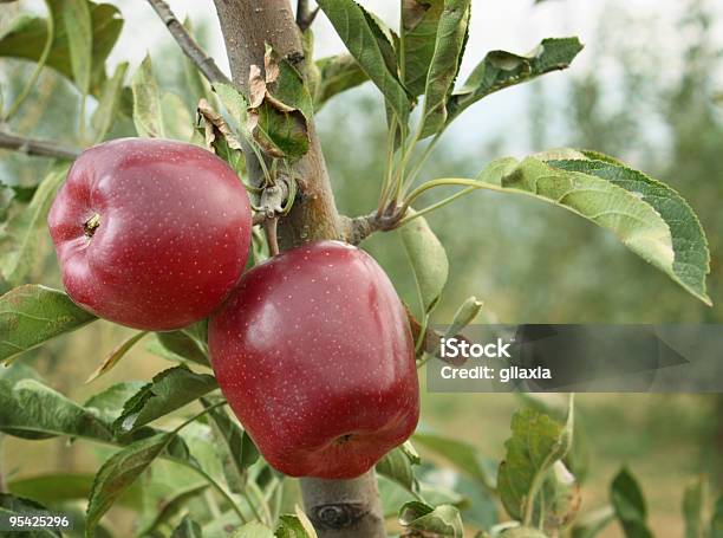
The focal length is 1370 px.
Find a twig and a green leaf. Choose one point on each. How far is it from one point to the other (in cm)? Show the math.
Twig: pixel (371, 225), depth ≈ 54.6 cm
Green leaf: pixel (618, 209), depth ≈ 45.7 cm
Offset across the image ≈ 8.2 cm
Depth offset = 54.6 − 45.7 = 8.9 cm
Distance = √(offset across the image² + depth offset²) = √(8.2² + 8.9²) = 12.1 cm
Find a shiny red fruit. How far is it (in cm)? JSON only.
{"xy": [318, 362], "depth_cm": 48.7}
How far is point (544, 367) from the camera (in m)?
0.60
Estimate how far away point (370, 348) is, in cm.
49.4
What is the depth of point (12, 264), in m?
0.65
